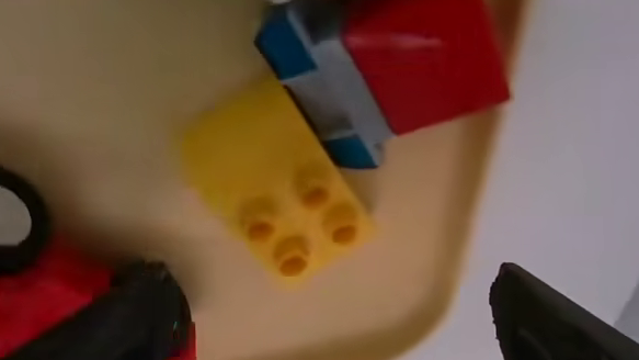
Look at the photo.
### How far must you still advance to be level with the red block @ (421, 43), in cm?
roughly 2.2 cm

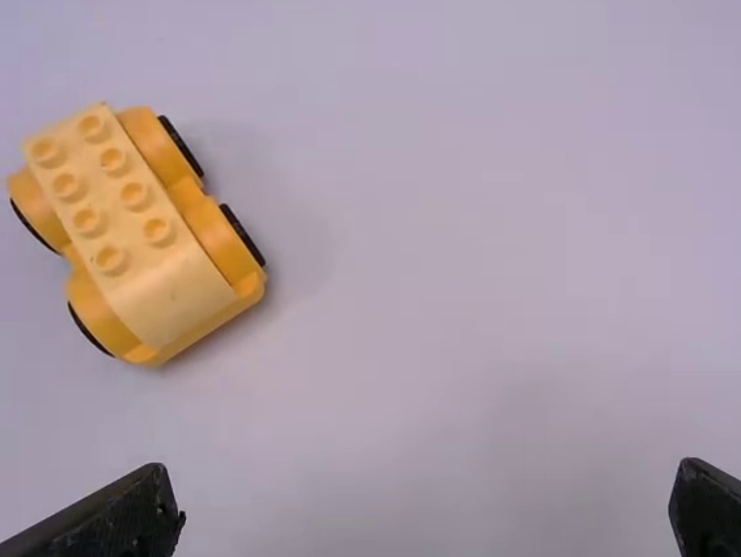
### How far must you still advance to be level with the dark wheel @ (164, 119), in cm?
roughly 12.7 cm

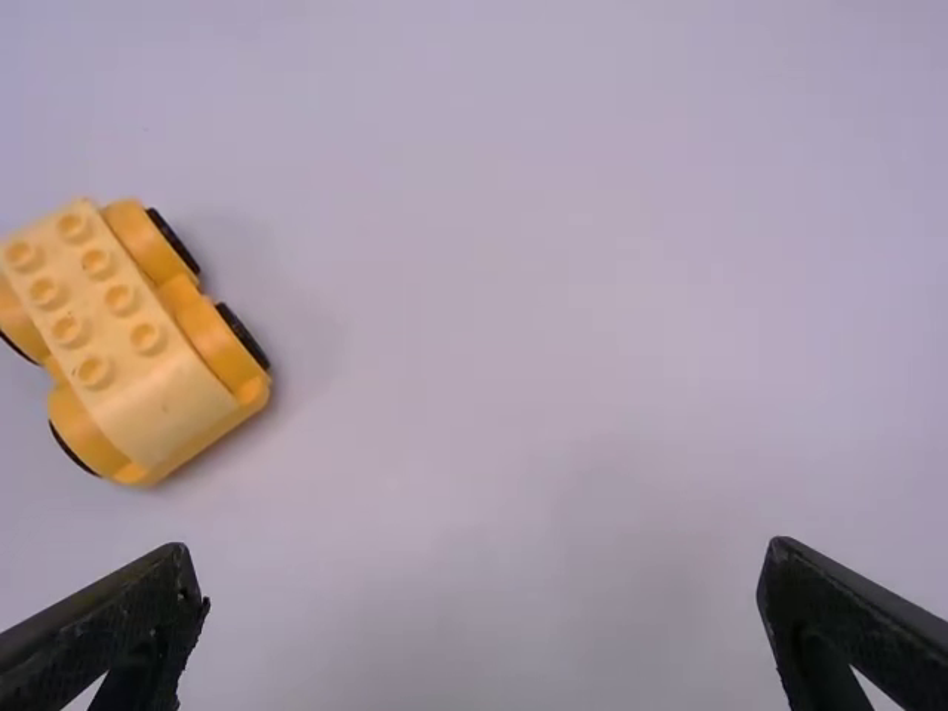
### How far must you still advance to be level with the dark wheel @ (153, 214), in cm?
roughly 12.2 cm

